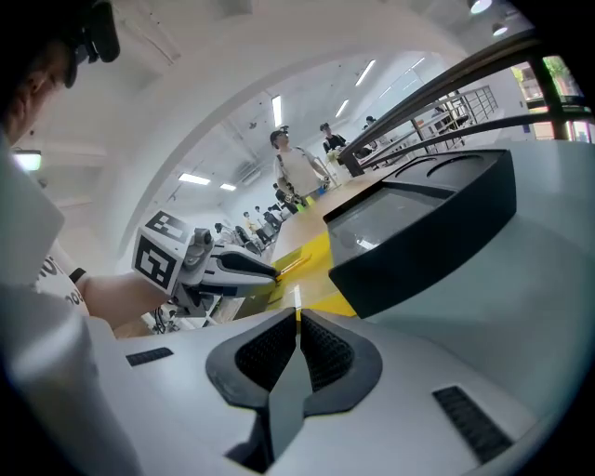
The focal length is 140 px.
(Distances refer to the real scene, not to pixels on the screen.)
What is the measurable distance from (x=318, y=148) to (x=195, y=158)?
4.161 metres

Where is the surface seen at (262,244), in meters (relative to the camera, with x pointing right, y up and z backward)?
(-1.296, -0.192, -4.864)

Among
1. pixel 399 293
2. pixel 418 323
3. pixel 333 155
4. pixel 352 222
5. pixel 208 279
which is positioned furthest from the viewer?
pixel 333 155

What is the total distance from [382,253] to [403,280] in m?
0.041

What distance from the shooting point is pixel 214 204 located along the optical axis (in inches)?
194.01

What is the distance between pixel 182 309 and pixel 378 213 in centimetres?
31.1

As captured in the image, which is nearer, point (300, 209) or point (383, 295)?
point (383, 295)

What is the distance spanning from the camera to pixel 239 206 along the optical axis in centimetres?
497.5

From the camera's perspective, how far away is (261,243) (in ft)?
15.950

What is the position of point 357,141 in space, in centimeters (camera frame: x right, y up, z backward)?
(44.1, 73.6, -89.8)

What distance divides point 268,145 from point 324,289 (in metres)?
5.812

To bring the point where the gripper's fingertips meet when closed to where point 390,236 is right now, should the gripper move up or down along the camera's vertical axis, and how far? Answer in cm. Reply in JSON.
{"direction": "up", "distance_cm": 5.5}

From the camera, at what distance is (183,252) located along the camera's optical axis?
0.130 m

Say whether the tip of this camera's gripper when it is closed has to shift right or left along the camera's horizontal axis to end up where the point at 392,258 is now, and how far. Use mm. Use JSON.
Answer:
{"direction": "right", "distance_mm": 85}

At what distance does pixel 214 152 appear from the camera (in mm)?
3093

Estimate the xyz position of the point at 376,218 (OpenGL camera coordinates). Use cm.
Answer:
(10.0, 2.7, -16.9)

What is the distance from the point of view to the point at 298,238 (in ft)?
1.957

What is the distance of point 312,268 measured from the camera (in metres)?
0.295

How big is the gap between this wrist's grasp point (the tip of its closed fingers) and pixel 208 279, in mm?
113

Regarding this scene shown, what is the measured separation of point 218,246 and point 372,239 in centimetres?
22.1

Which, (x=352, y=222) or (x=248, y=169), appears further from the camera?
(x=248, y=169)

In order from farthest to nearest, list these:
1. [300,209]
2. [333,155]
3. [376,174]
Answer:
1. [300,209]
2. [333,155]
3. [376,174]

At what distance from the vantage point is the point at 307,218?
0.863 m

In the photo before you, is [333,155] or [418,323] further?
[333,155]

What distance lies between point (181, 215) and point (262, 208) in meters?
2.670

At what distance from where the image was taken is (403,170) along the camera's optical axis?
20.7 cm

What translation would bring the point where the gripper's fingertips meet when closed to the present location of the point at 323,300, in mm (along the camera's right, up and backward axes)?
(33, -13, -34)
